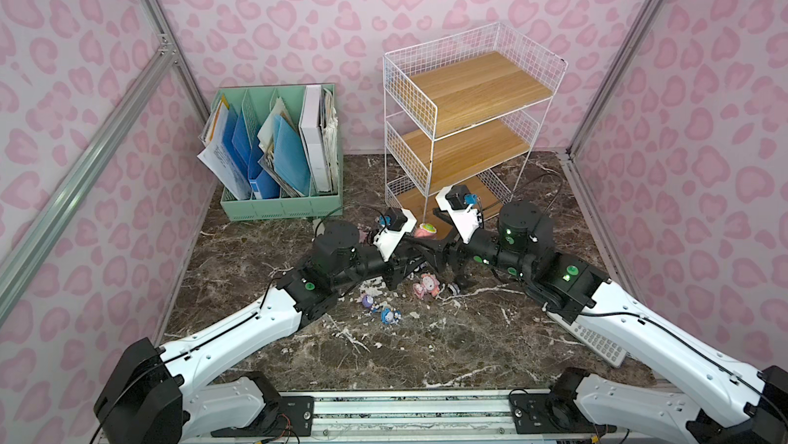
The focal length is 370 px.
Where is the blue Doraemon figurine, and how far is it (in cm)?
(388, 316), 86.0 cm
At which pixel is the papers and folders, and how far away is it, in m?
(285, 158), 0.957 m
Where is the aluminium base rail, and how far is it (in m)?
(290, 415), 0.749 m
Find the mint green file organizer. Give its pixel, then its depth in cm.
(291, 206), 103.1 cm
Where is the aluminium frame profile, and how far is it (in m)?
(73, 192), 0.631 m
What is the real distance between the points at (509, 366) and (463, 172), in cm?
44.1
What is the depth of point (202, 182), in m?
1.158
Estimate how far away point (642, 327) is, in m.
0.454
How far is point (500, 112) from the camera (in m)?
0.737
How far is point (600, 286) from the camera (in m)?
0.498
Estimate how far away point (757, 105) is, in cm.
67.9
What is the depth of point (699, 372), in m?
0.416
